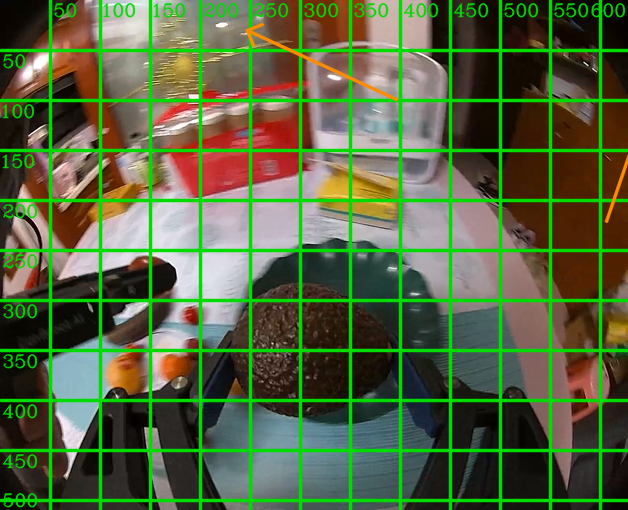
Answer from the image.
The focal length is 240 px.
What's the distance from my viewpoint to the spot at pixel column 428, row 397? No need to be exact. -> 0.06 meters
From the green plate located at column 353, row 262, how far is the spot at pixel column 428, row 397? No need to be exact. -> 0.26 meters
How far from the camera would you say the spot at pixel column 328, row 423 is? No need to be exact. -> 0.19 meters
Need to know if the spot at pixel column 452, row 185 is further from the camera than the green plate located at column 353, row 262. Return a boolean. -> True
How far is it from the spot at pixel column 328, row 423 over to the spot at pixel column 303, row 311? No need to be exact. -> 0.17 meters
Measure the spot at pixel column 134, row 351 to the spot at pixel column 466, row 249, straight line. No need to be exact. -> 0.53 meters
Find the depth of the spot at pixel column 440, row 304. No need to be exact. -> 0.29 meters
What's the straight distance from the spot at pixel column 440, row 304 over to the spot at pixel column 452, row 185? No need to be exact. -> 0.33 meters
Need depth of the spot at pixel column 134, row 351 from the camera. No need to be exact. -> 0.25 meters
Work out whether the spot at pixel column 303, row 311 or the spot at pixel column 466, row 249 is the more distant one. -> The spot at pixel column 466, row 249
